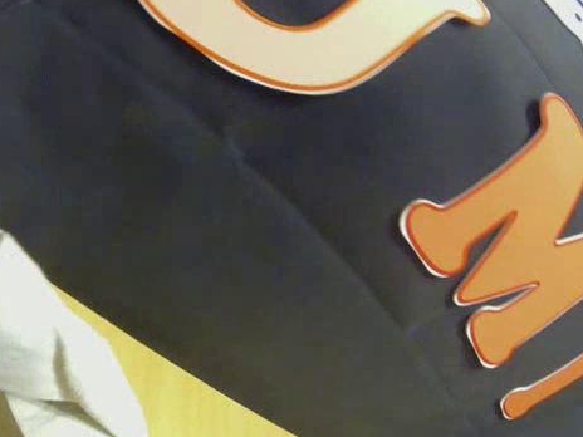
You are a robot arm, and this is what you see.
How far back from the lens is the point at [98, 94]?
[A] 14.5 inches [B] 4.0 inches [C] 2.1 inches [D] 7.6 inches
A
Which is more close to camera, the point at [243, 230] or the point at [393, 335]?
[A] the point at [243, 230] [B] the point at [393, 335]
A
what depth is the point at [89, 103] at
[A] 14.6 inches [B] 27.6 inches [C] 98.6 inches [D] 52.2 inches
A
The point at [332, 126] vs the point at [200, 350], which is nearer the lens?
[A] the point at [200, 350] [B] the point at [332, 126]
B
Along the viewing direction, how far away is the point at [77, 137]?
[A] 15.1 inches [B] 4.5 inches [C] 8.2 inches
A
